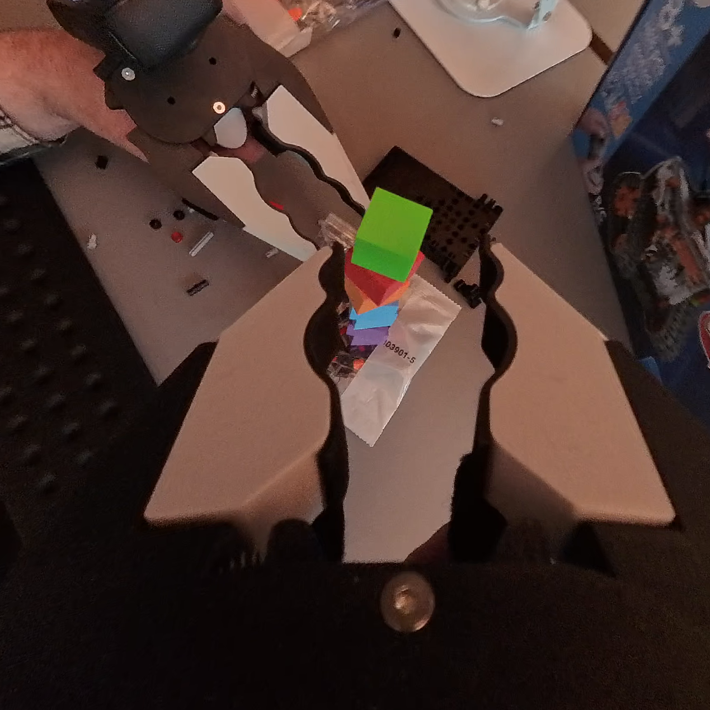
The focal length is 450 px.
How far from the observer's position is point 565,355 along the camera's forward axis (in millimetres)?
85

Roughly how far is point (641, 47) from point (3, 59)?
1.293 ft

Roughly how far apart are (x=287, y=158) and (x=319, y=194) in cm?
4.4

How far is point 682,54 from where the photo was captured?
220 mm

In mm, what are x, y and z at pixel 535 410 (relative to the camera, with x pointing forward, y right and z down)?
(76, 32, 9)

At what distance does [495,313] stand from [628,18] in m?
0.532

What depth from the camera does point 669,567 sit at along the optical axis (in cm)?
5.6

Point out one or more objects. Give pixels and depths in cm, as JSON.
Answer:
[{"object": "white stand", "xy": [491, 25], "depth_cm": 39.2}]

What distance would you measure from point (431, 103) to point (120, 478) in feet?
1.353

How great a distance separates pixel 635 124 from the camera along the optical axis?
277 millimetres

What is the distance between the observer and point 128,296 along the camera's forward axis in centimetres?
35.5

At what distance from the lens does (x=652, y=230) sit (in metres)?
0.282

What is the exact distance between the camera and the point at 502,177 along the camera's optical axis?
0.371 meters

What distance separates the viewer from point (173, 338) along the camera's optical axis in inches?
13.77

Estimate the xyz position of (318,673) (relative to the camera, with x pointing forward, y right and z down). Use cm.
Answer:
(5.0, -0.3, 3.0)
